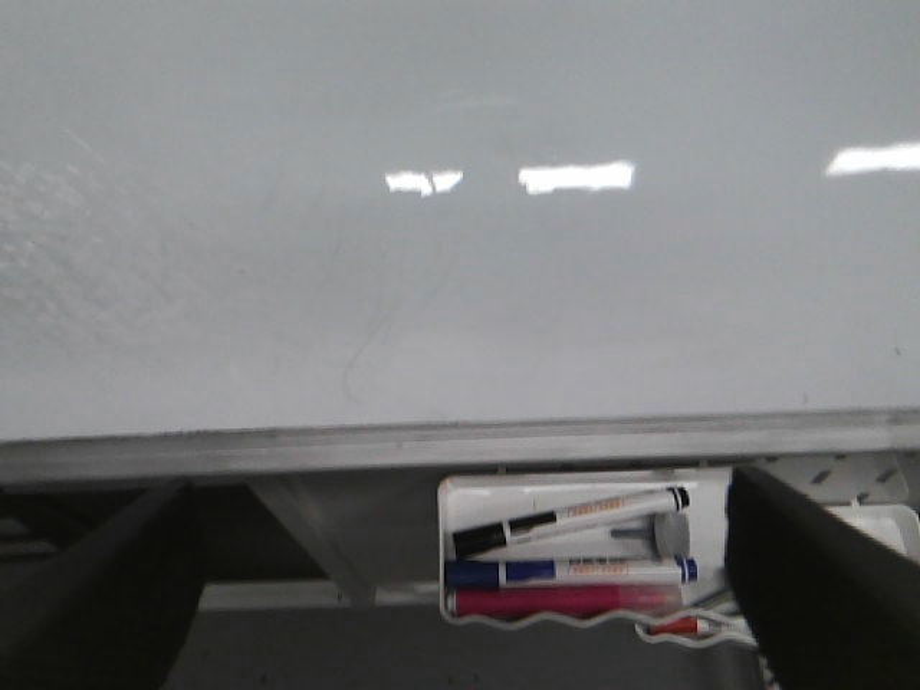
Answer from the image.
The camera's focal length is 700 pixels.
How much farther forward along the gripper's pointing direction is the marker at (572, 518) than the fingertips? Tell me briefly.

About 254 millimeters, forward only.

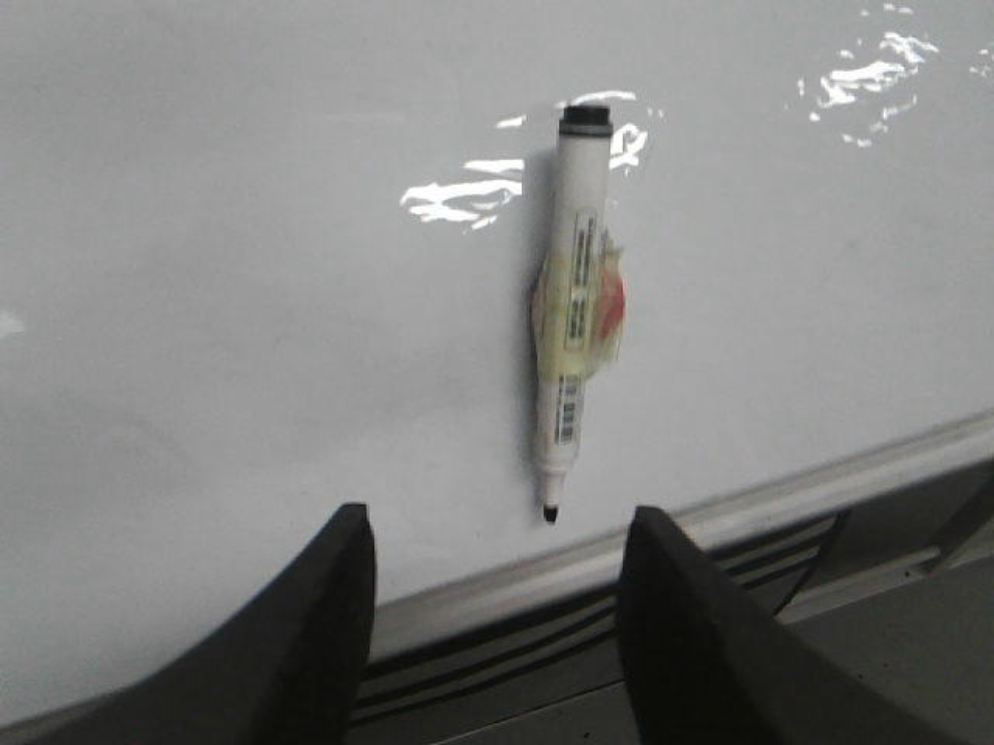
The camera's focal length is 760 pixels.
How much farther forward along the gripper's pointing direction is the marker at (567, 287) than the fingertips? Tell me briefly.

About 113 millimeters, forward only.

